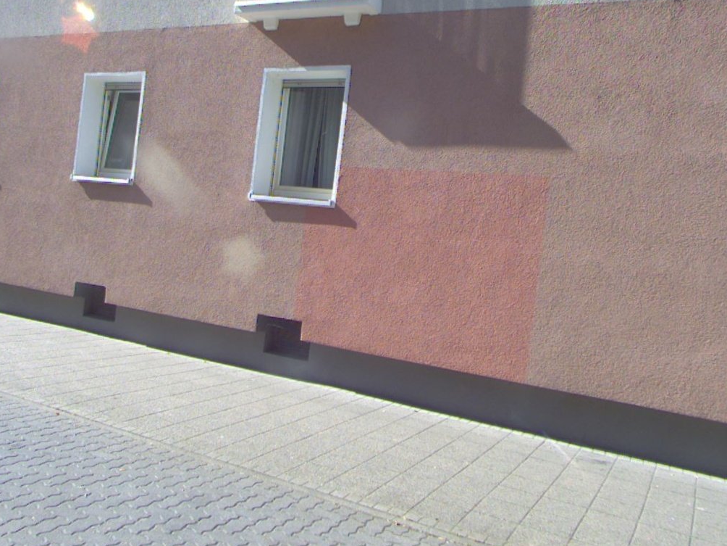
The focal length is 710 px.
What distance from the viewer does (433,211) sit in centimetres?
692

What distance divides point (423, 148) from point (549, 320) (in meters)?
1.98

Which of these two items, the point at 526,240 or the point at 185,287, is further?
the point at 185,287

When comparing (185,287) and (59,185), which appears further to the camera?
(59,185)

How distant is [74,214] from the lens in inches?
357

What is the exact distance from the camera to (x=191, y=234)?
8161 mm

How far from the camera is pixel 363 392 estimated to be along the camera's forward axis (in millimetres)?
7349

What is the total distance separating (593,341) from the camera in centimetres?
625

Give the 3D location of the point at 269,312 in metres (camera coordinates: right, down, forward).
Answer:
(-1.03, 0.40, 7.67)

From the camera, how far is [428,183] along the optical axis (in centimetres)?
694

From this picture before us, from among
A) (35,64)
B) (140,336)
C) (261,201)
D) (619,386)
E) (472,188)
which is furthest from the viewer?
(35,64)

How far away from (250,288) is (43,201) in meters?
3.56

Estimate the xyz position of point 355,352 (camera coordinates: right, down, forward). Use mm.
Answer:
(-96, 763, 7204)

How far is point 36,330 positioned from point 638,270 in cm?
700

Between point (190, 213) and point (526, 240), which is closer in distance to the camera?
point (526, 240)

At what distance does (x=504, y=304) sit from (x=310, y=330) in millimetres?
2051

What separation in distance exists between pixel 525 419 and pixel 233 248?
3.55 meters

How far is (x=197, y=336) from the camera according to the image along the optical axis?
8328 mm

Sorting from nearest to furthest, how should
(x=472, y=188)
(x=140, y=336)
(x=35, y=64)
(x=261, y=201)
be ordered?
(x=472, y=188) → (x=261, y=201) → (x=140, y=336) → (x=35, y=64)

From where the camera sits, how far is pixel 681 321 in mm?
5936

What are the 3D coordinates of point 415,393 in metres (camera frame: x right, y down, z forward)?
(0.51, 1.14, 7.12)

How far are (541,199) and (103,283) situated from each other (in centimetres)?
540

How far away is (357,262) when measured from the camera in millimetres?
7238
